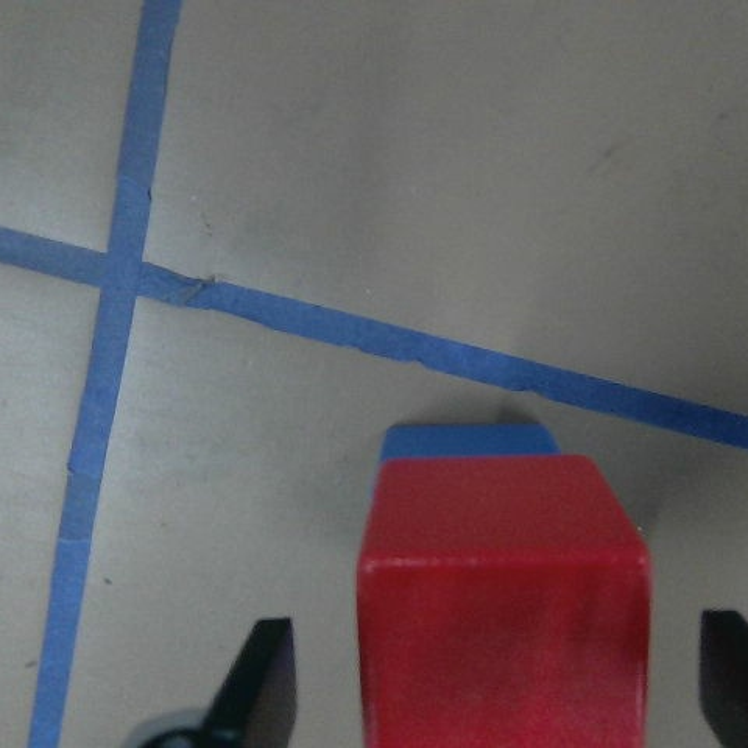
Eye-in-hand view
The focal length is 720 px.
How much up or down, in tool terms, separates the jaws' aim from the red block? -> Up: 2.3cm
How far from the camera would you say the red block is? -> Roughly 12.2cm
